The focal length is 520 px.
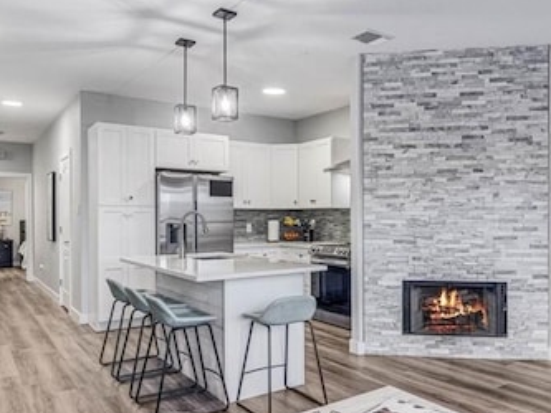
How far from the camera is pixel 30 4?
383cm

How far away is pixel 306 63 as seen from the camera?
5.00m

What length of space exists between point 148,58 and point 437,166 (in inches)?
111

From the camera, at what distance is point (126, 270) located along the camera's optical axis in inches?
236

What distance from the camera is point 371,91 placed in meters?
4.71

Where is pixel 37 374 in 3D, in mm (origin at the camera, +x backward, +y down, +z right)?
(-4293, 1337, -1854)

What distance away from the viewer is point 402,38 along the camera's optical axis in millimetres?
4263

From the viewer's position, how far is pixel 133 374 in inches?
158

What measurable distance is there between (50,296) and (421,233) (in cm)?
614

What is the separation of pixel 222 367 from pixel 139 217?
9.98ft

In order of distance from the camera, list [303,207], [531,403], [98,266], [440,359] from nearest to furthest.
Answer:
[531,403]
[440,359]
[98,266]
[303,207]

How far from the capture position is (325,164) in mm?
6641

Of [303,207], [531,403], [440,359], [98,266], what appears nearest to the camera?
[531,403]

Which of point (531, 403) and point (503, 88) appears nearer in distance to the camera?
point (531, 403)

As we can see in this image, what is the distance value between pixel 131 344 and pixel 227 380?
6.72ft

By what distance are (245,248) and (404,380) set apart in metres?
3.63

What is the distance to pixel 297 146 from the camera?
7204mm

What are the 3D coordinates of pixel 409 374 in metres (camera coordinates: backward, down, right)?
(-3.93, 1.33, 1.07)

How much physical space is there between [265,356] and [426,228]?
186cm

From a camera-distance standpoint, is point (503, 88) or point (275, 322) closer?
point (275, 322)

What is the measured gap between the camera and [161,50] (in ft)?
15.7

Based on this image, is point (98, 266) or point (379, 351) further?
point (98, 266)

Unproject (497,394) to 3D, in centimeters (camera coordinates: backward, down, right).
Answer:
(-337, 131, 155)
